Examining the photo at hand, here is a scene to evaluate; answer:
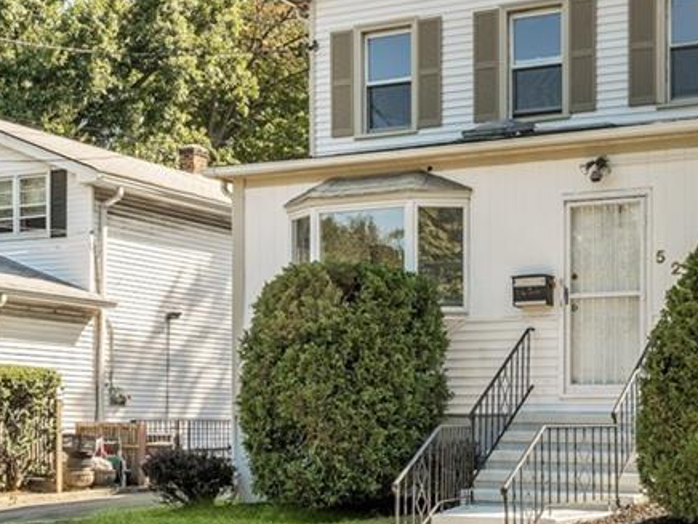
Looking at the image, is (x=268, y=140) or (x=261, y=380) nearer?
(x=261, y=380)

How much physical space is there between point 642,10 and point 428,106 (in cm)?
310

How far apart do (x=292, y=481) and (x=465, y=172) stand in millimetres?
3962

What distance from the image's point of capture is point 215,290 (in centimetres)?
2935

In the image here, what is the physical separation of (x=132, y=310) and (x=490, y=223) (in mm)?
13905

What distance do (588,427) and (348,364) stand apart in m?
2.39

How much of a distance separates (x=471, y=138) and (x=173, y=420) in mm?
12690

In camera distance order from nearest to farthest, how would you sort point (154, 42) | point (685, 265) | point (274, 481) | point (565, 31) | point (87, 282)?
point (685, 265), point (274, 481), point (565, 31), point (87, 282), point (154, 42)

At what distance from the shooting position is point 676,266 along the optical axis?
13090 millimetres

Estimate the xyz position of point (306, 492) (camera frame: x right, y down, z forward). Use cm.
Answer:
(-39, 222, 1340)

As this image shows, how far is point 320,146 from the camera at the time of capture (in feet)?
60.5

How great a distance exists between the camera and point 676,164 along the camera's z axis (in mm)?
13626

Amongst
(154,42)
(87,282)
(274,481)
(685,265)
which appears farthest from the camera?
(154,42)

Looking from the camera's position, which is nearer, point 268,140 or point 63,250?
point 63,250

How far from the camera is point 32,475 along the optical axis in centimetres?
2135

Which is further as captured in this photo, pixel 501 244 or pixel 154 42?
pixel 154 42

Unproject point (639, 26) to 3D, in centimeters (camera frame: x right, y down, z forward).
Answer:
(351, -286, 1608)

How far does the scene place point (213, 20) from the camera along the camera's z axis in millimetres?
38215

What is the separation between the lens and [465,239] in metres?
14.9

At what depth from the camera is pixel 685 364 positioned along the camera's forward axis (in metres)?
10.4

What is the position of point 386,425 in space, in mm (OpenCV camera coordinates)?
(372, 1573, 13236)

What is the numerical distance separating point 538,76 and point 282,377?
5.77m

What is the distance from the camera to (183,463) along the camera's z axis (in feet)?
50.0
